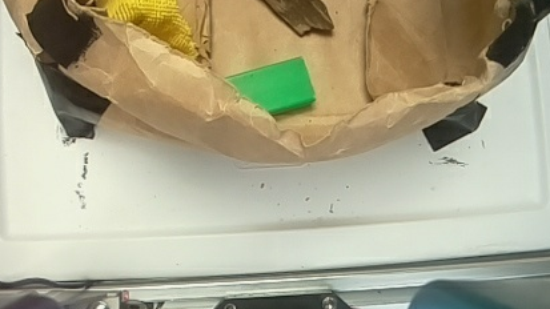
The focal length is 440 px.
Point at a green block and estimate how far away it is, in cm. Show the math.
Location: (280, 87)
Opposite edges: (266, 67), (279, 113)
Span in the image = sqrt((279 - 266)^2 + (113 - 67)^2) = 48 px
Real span: about 3.0 cm
Distance from the camera = focal length * real span / span in the image = 440 * 3.0 / 48 = 27.5 cm
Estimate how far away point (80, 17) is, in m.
0.16
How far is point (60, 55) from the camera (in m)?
0.17
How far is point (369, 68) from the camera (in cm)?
27.9
